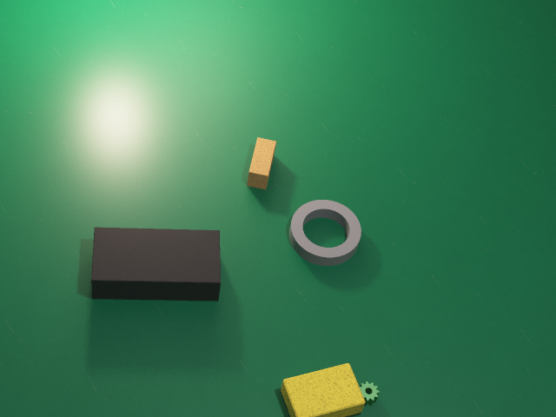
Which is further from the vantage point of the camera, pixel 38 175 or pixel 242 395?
pixel 38 175

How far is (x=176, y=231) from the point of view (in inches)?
67.43

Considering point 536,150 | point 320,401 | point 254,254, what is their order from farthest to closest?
point 536,150, point 254,254, point 320,401

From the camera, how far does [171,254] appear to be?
66.38 inches

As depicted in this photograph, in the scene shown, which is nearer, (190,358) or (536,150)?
(190,358)

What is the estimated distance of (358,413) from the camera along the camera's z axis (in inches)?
63.53

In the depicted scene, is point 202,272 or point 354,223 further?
point 354,223

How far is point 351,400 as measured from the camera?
5.219 ft

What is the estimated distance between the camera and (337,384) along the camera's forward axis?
1.604 m

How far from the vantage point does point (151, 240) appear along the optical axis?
1.698 m

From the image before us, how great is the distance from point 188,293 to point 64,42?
22.76 inches

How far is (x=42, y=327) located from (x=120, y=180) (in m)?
0.298

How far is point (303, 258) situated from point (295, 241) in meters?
0.030

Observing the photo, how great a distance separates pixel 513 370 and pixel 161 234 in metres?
0.573

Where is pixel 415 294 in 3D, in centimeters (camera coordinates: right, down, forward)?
(21.6, 13.4, 175.8)

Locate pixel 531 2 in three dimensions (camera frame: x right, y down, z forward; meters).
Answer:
(0.498, -0.405, 2.201)

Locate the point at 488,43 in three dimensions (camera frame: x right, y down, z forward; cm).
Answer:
(39.8, -31.3, 211.8)

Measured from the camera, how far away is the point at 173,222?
70.33 inches

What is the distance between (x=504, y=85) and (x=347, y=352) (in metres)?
0.657

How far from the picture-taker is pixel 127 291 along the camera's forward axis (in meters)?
1.673

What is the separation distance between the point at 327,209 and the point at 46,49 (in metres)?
0.589

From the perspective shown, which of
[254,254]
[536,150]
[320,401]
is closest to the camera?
[320,401]

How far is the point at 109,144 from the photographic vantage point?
1866 millimetres
